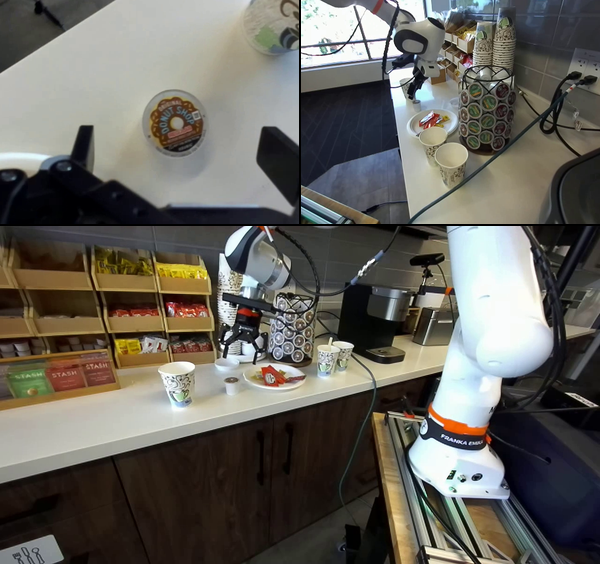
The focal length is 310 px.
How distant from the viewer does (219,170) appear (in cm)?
27.2

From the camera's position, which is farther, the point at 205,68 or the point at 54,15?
the point at 54,15

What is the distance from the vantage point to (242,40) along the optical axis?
289 millimetres

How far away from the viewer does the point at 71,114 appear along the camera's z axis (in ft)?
0.812

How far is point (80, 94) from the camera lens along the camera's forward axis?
251 mm

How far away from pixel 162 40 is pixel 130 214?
0.685 ft

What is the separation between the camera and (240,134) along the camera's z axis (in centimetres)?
28.0

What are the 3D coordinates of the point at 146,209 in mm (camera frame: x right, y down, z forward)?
(-1, 27, 87)

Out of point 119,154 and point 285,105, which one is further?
point 285,105

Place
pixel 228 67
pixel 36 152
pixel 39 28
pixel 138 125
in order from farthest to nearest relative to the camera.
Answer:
pixel 39 28 > pixel 228 67 > pixel 138 125 > pixel 36 152

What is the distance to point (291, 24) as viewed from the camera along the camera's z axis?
0.231 m

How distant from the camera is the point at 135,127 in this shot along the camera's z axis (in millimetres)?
259

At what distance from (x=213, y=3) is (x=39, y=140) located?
0.198 m

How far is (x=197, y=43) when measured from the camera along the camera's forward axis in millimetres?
279

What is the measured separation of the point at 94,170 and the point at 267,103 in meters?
0.165

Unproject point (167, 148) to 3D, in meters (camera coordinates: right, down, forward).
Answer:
(0.012, 0.025, 0.216)

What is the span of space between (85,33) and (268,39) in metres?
0.153

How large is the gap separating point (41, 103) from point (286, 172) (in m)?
0.181

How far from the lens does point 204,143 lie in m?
0.271

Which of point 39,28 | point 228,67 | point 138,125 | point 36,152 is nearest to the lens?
point 36,152

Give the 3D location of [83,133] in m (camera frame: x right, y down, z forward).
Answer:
(-0.031, 0.010, 0.141)

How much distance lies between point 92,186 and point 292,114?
0.808 ft
